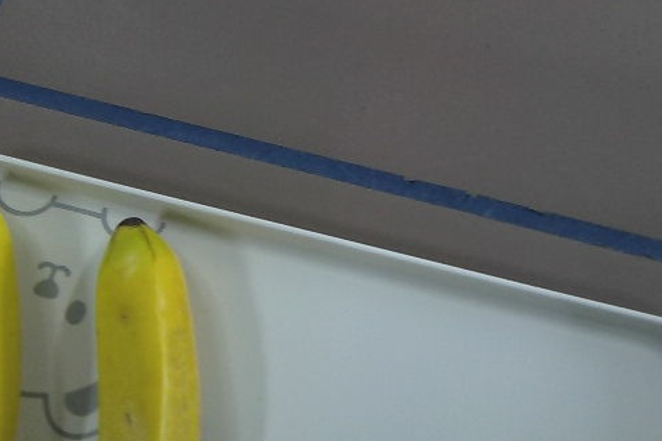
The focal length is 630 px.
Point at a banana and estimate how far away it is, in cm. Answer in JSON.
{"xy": [147, 343], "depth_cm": 24.8}
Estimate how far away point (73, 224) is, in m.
0.30
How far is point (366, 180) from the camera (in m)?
0.30
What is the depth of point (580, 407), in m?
0.28
